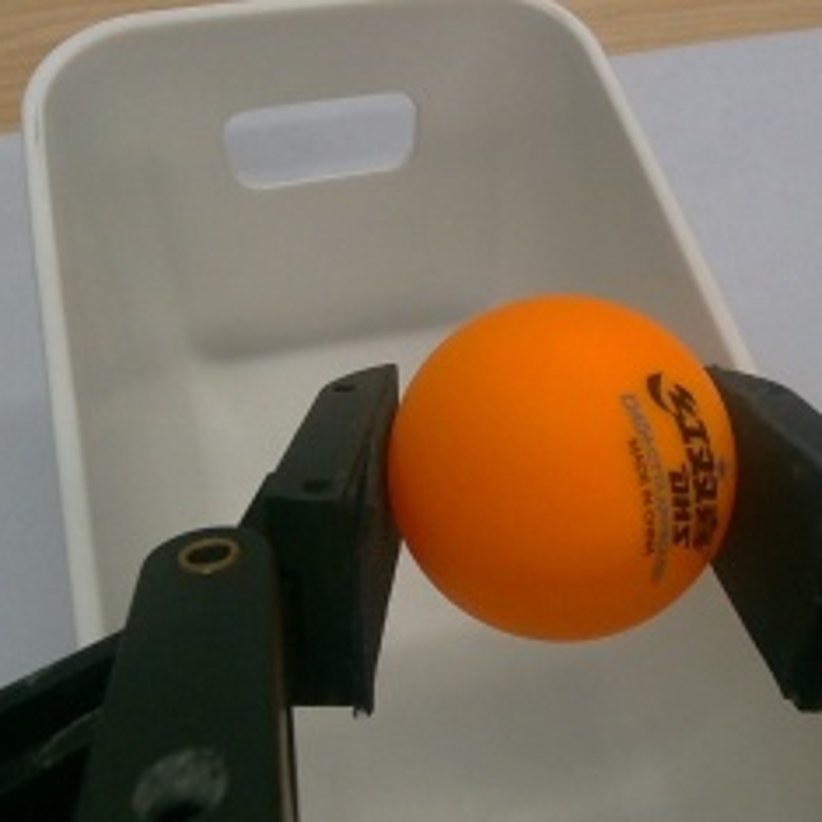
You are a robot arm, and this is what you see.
check: width of the orange table tennis ball at pixel (561, 442) < 1 inch?
Options: Yes | No
No
What's the range from the camera to the orange table tennis ball at pixel (561, 442)?
Options: 6 inches | 3 inches
3 inches
